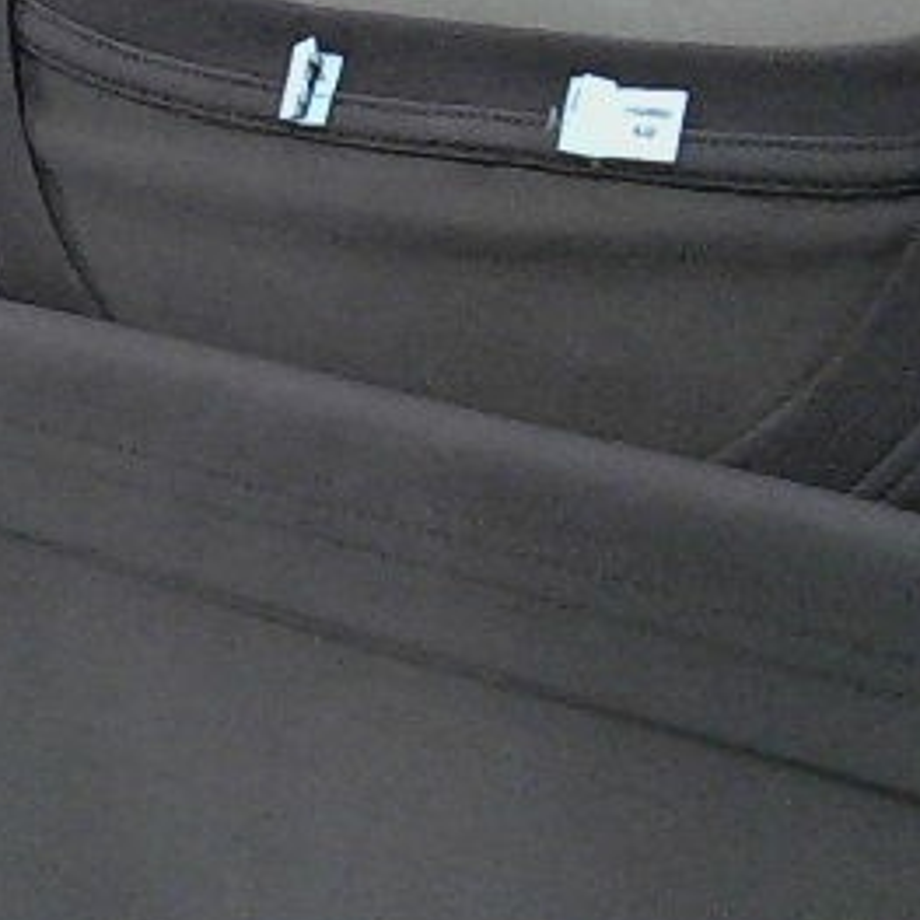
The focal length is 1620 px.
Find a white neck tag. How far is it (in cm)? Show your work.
Position in the image: (613, 120)
Edge pixels: (560, 109), (680, 133)
Size in the image = √((680 − 560)² + (133 − 109)²) = 122 px
Physical size ≈ 2.0 cm
Depth = focal length × physical size ÷ size in the image = 1620 × 2.0 ÷ 122 = 26.6 cm
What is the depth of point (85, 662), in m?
0.299
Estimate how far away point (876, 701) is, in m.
0.251
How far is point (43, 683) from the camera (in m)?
0.301
